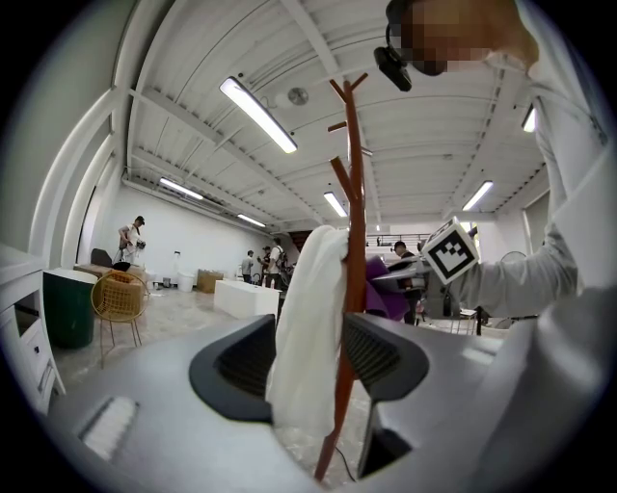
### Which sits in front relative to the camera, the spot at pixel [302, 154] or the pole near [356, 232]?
the pole near [356, 232]

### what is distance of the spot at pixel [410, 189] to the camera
268 cm

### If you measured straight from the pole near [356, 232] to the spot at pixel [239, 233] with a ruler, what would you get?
537 cm

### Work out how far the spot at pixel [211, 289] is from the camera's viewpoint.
386 cm

